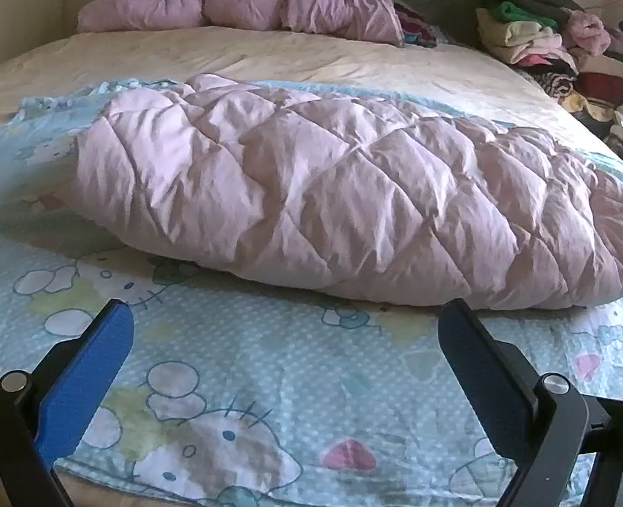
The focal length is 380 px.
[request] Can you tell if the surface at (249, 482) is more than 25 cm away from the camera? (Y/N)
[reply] N
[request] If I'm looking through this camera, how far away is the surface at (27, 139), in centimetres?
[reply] ~41.8 cm
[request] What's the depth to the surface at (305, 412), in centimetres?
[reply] ~21.2 cm
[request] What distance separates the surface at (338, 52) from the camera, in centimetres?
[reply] ~102.5 cm
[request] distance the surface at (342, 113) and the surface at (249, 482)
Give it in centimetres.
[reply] ~26.9 cm
